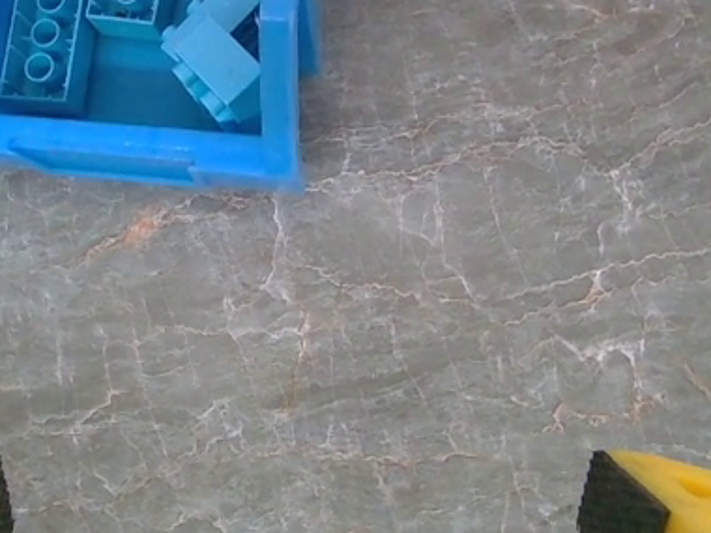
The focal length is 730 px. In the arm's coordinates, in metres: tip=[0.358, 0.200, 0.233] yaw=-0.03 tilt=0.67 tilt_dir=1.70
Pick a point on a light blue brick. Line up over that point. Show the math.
Light blue brick: at (51, 38)
Where the gripper would land: (358, 398)
Error right in the picture: about -0.135 m
Error up in the picture: about 0.159 m
Picture right, in the arm's axes = (cos(yaw), sin(yaw)) = (cos(-0.03), sin(-0.03)) = (1.000, -0.030)
Picture up, in the arm's axes = (-sin(yaw), cos(yaw)) = (0.030, 1.000)
Move = error right * picture right + error up * picture up = -0.135 * (1.000, -0.030) + 0.159 * (0.030, 1.000) = (-0.130, 0.163) m
New position = tip + move = (0.358, 0.200) + (-0.130, 0.163) = (0.228, 0.363) m
Distance to move = sqrt((-0.130)^2 + 0.163^2) = 0.208 m
Lined up already (within 0.02 m)? 0.208 >= 0.02, so no
